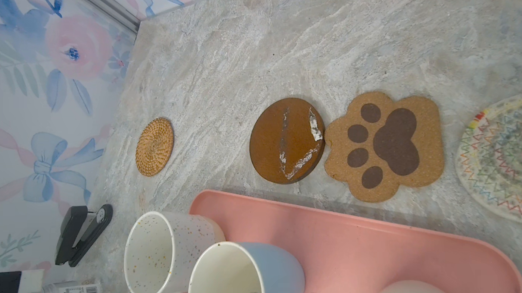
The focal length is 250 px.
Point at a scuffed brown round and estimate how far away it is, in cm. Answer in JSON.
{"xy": [286, 141], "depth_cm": 33.7}
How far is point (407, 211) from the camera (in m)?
0.255
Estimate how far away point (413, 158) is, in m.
0.260
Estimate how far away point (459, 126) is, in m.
0.250
